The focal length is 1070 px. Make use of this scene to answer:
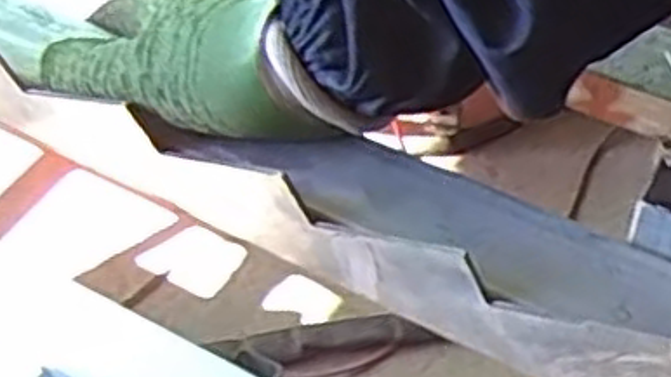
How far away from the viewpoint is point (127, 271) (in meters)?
1.440

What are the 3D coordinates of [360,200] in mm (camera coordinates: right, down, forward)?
(11, 5, 449)

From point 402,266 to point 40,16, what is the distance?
239 mm

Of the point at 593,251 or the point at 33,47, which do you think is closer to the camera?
the point at 593,251

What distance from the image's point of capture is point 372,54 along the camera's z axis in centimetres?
41.1

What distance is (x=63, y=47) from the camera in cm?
49.7

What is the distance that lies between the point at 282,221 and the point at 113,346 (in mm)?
104

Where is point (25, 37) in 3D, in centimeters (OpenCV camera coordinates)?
(-15.3, -7.5, 53.3)

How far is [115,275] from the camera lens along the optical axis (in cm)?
143.4

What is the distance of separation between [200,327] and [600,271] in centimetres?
102.6

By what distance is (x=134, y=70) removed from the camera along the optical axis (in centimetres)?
45.6

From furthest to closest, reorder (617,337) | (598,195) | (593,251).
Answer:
1. (598,195)
2. (593,251)
3. (617,337)

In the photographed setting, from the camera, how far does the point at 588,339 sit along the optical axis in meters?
0.388

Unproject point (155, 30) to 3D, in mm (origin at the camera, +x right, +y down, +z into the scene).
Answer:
(-76, -67, 455)

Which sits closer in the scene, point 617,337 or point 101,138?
point 617,337

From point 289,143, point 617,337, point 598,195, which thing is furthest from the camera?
point 598,195

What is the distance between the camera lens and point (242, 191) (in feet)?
1.494

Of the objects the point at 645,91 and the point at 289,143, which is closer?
the point at 289,143

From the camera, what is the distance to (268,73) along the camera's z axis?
0.437 m

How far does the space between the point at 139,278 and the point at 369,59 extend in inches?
42.78

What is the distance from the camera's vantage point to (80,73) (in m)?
0.475

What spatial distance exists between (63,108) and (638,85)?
273 millimetres

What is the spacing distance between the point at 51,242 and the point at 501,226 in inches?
6.90
